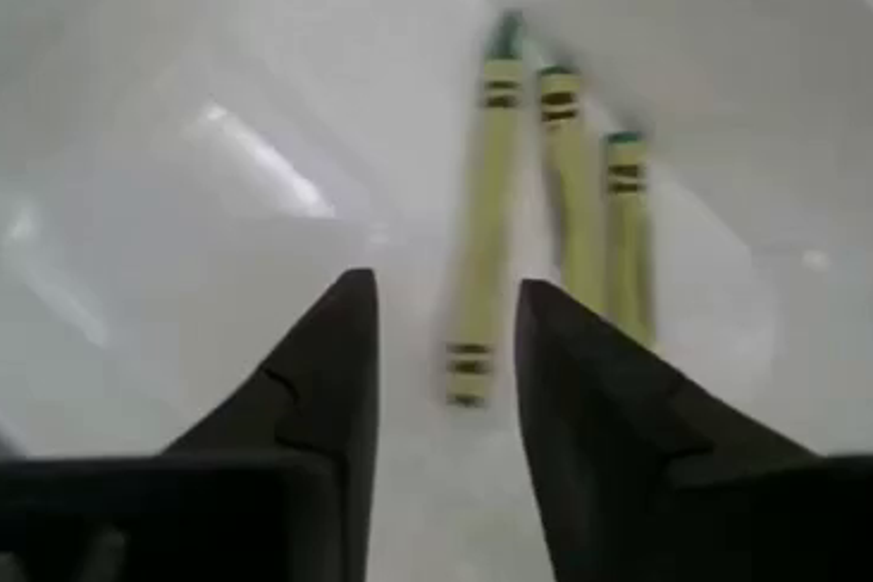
Aiming the tool tip at the white bin seen at (206, 15) without moving forward requires 5.2 centimeters left and 2.8 centimeters up.
Moving straight along its axis, the tool tip reaches the level of the white bin seen at (206, 15) after 9.1 centimeters.
